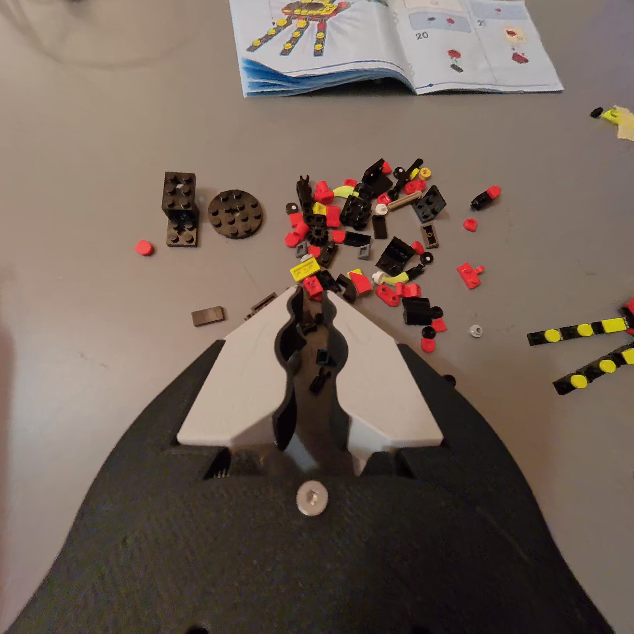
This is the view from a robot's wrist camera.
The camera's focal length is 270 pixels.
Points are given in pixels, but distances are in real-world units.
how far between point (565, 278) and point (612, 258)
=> 2 in
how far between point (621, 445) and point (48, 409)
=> 13 in
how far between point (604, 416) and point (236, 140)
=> 12 in
